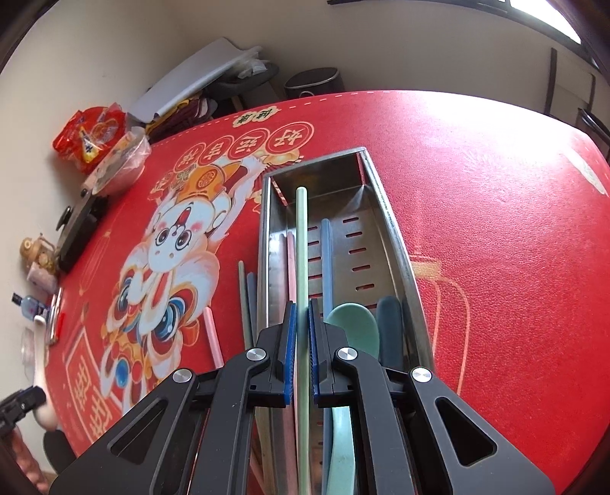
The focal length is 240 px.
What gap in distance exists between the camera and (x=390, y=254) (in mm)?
155

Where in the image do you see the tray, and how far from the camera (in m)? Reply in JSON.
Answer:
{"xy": [392, 228], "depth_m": 0.140}

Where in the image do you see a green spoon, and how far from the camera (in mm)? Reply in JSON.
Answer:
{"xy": [354, 327], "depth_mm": 139}

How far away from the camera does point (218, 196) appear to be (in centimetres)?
28.6

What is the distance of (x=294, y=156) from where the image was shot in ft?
0.904

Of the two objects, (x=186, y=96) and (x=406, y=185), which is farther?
(x=186, y=96)

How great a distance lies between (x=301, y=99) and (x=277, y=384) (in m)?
0.447

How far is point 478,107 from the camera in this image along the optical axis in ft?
0.753

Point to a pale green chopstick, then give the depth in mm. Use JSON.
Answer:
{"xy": [300, 248], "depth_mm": 142}

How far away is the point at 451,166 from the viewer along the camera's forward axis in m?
0.196

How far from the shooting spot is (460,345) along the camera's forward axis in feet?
0.405

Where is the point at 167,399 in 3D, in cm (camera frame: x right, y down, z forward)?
(-4.0, 4.4, 5.3)

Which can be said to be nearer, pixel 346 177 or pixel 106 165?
pixel 346 177

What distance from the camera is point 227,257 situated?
0.227 metres

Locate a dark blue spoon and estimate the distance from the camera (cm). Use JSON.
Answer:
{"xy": [390, 327], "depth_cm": 13.5}

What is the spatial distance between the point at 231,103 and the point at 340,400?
3.591 feet

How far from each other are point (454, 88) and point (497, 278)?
1.087 m

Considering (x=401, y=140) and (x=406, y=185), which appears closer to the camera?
(x=406, y=185)

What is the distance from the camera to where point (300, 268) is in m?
0.136

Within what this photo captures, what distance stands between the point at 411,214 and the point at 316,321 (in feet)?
0.457

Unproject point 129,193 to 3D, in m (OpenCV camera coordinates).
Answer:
(-0.407, -0.141, 0.437)

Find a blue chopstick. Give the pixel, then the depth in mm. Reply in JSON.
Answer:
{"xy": [326, 259], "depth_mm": 187}
